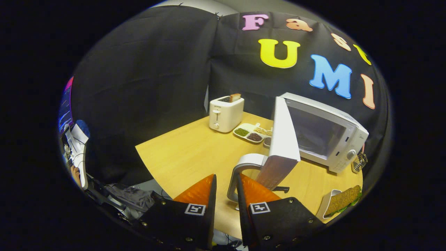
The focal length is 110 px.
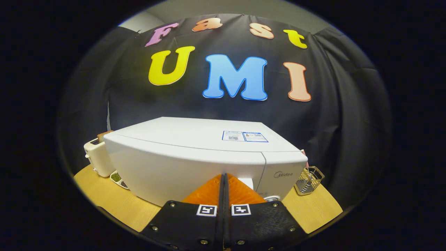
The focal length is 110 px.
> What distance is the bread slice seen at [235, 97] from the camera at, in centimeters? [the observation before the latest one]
60.9 cm
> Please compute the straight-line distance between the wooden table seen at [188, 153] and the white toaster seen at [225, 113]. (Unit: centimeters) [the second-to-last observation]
26.8 cm
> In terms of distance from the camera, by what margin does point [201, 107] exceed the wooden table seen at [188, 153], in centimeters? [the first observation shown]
65.6 cm
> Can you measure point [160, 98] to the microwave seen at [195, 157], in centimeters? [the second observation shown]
62.6 cm
